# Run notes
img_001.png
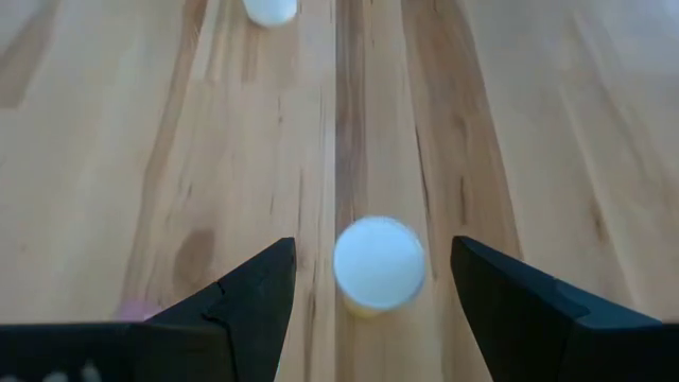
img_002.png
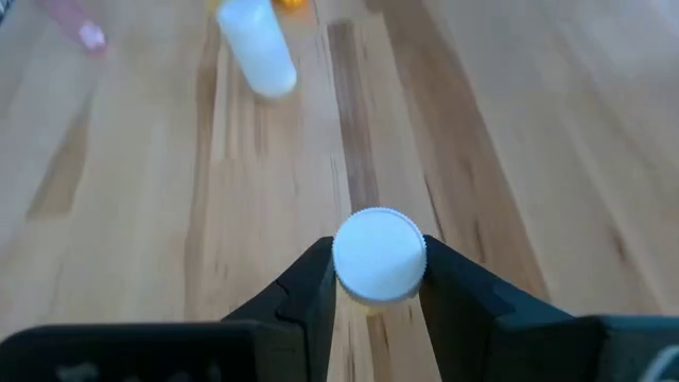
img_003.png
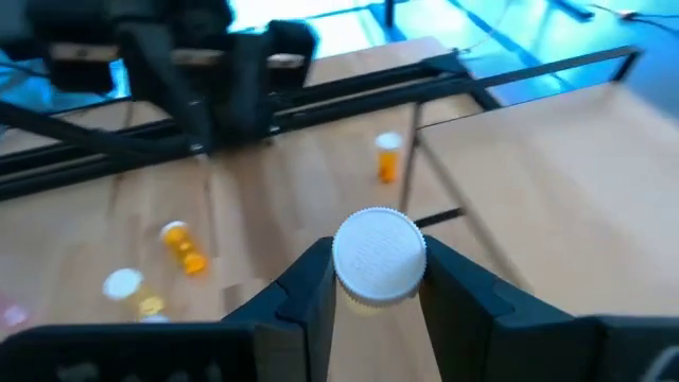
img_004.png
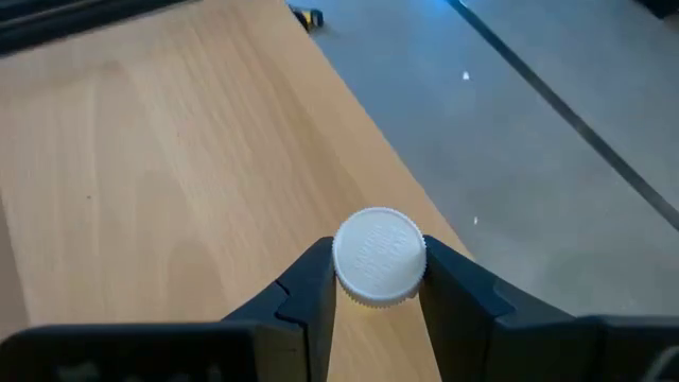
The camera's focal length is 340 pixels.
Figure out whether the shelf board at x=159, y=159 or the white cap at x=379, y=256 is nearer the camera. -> white cap
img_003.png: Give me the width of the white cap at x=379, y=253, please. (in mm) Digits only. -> 25
